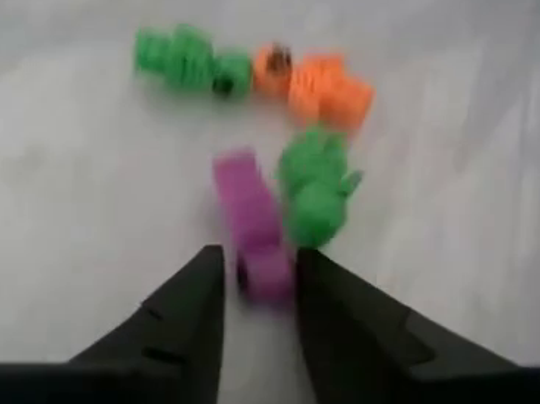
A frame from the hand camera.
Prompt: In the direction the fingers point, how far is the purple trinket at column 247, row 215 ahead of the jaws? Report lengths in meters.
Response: 0.006 metres

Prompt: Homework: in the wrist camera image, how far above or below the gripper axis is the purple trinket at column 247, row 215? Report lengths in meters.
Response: 0.011 metres up

